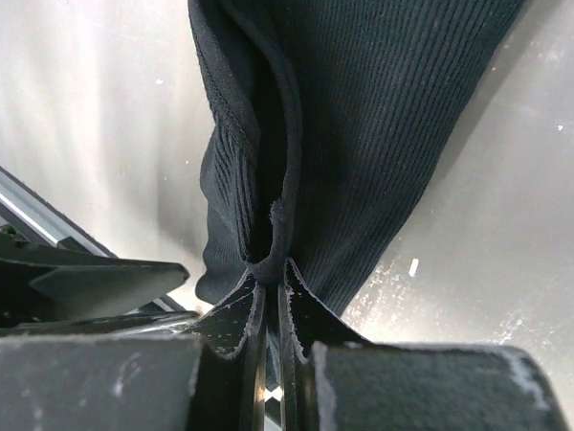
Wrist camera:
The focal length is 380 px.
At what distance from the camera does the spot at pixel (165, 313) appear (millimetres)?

186

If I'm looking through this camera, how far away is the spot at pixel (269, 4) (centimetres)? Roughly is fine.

13

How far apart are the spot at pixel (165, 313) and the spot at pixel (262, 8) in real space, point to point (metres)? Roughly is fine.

0.14

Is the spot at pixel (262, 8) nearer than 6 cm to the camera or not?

Nope.

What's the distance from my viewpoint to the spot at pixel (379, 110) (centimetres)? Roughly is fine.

12

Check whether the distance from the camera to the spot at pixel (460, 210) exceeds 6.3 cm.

Yep.

